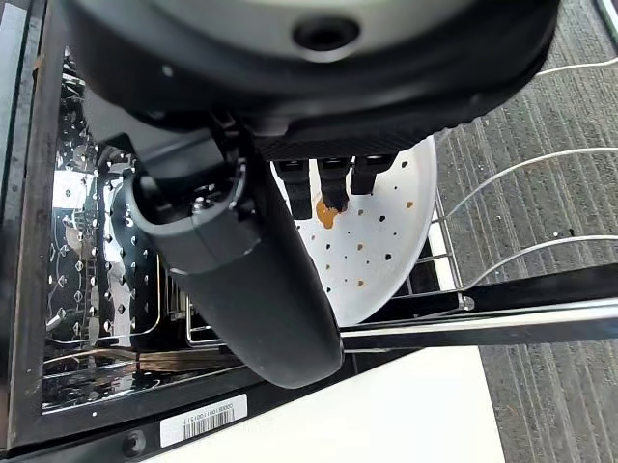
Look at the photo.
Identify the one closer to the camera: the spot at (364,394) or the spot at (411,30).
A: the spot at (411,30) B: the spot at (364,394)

A

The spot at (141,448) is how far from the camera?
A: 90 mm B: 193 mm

B

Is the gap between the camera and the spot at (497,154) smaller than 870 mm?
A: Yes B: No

A

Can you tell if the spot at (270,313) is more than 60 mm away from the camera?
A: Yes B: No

A

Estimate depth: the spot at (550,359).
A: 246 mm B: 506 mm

B

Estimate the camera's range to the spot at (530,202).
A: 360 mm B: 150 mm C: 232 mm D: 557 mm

D

